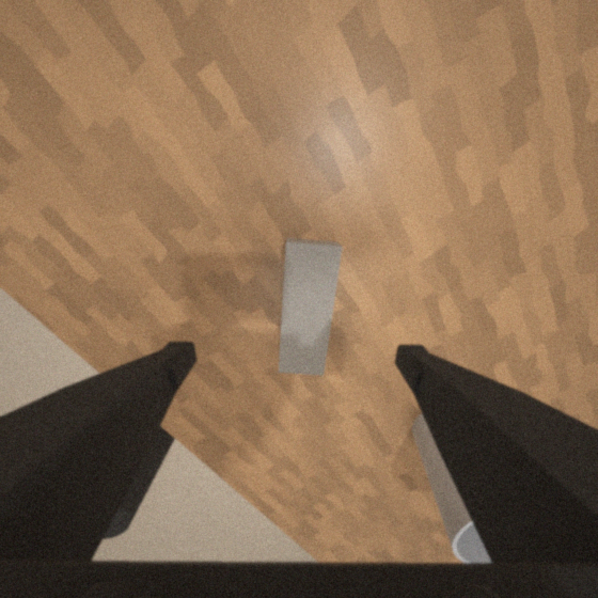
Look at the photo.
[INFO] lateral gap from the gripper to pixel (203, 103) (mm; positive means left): 59
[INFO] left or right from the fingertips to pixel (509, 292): right
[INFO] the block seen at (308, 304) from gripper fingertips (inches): 3.5
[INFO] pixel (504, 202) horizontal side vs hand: right
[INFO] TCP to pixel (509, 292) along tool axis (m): 0.109
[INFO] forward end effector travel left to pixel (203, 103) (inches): 4.3
